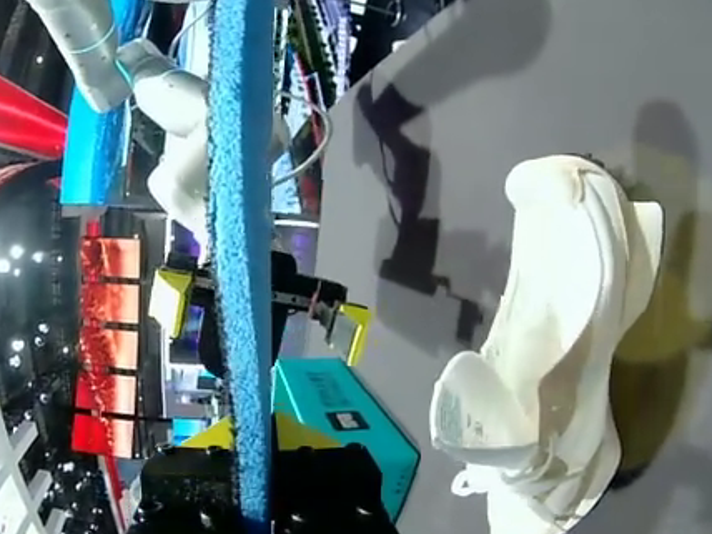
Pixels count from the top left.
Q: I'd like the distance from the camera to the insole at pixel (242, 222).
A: 5.0 centimetres
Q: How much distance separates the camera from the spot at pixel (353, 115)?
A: 74.2 centimetres
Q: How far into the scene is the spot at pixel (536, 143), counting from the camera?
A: 29.1 centimetres
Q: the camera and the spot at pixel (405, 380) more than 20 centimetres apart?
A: yes
